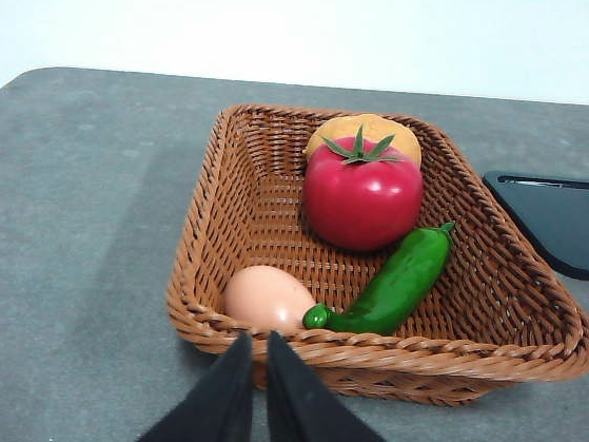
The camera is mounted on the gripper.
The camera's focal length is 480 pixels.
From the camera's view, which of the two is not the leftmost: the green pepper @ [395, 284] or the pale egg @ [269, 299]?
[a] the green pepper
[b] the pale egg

[a] the green pepper

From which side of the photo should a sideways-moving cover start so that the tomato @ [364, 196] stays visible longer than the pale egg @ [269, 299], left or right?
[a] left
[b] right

[a] left

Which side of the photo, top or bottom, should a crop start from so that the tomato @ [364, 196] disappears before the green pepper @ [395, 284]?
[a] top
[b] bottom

[a] top

